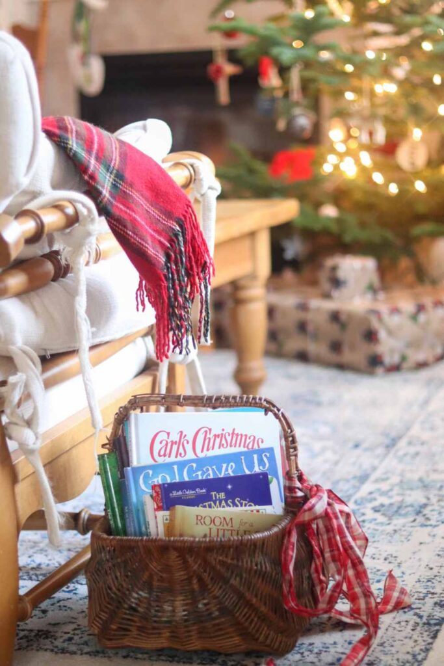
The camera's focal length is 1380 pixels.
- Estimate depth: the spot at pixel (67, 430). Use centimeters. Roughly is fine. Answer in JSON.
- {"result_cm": 212}
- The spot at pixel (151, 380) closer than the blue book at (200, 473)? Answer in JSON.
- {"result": false}
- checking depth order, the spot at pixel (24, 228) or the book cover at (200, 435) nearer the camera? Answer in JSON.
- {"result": "spot at pixel (24, 228)"}
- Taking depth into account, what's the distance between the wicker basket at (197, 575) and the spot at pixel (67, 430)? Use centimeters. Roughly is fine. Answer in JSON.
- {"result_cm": 31}
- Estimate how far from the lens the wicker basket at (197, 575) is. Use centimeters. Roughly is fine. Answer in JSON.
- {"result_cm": 200}
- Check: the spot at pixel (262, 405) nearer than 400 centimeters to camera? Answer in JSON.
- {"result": true}
